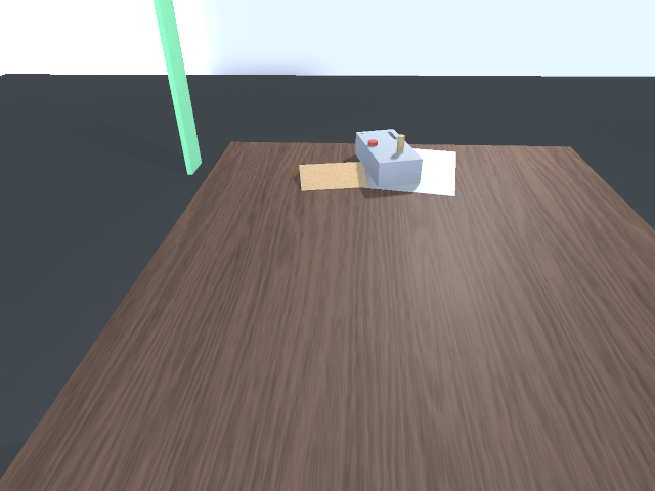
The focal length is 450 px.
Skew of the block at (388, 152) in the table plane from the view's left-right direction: 78°
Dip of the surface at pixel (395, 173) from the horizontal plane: 90°
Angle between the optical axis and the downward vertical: 56°
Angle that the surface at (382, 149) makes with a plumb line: 89°
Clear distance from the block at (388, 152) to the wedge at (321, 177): 11 millimetres
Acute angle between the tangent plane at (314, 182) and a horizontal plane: 14°
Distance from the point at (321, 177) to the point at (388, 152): 165 millimetres
